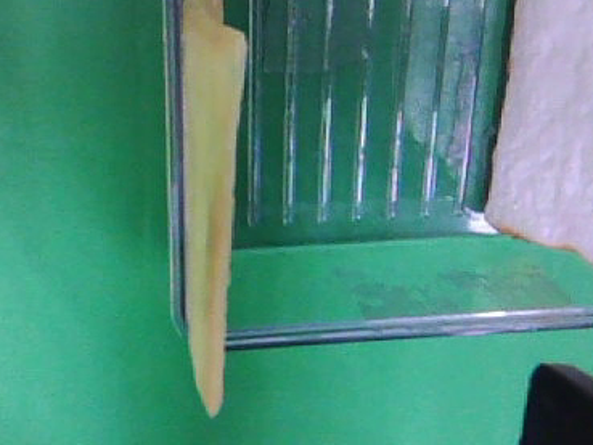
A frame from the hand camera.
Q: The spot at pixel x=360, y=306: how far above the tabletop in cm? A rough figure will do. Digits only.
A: 4
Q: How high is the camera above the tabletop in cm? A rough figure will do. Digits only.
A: 23
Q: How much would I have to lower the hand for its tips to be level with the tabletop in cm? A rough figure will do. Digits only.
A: 13
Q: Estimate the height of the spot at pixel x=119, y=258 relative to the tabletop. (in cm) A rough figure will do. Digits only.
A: 0
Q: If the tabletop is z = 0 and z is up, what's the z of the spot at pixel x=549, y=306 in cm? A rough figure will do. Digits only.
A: 4
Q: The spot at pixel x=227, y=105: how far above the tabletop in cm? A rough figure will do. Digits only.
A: 9
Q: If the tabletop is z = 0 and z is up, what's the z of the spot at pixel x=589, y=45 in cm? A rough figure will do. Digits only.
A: 4
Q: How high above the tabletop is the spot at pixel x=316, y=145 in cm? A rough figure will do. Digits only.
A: 0
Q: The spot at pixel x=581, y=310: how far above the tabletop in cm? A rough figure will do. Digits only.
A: 5
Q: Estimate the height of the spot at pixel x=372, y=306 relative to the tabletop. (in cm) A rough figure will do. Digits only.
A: 4
